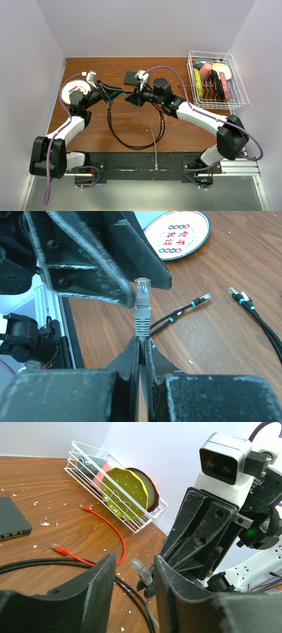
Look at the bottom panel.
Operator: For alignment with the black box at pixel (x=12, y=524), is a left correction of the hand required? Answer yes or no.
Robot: yes
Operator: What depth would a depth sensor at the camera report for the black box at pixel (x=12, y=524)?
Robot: 0.356 m or so.
